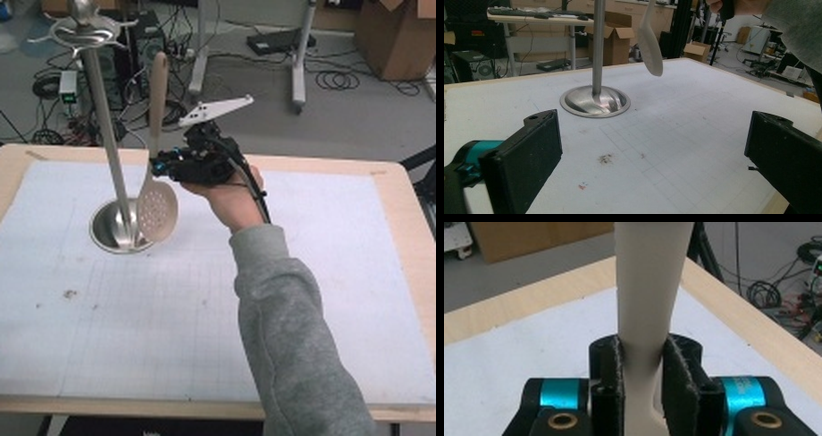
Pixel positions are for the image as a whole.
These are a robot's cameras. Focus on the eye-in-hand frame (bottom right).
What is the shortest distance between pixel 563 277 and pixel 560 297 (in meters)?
0.055

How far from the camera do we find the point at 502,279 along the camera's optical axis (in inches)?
68.01

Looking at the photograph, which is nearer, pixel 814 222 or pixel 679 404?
pixel 679 404

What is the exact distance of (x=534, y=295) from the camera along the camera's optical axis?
545 mm

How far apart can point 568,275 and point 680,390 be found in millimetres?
522

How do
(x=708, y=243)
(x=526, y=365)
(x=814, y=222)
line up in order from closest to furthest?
(x=526, y=365) < (x=708, y=243) < (x=814, y=222)

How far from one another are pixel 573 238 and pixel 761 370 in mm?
1770

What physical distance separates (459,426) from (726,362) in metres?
0.303

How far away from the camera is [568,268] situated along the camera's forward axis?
180.9 centimetres

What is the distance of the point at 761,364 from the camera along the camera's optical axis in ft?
1.338

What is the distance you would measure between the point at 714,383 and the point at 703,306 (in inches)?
16.51

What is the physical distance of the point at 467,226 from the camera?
203.2cm

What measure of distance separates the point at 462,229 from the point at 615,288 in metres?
1.788

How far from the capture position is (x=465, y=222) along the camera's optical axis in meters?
2.061

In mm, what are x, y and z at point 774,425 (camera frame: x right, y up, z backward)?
(27, -19, -68)

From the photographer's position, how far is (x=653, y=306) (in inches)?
3.53

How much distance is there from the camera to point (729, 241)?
1955 mm

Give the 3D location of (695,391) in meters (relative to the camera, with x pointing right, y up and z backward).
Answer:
(0.014, -0.014, -0.078)

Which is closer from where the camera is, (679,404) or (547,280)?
(679,404)

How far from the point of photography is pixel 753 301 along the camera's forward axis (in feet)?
5.091

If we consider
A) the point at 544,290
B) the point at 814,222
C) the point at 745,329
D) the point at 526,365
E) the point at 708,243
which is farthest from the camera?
the point at 814,222

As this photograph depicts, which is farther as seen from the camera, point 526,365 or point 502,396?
point 526,365

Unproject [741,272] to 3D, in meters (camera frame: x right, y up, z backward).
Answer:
(0.512, 0.267, -1.738)
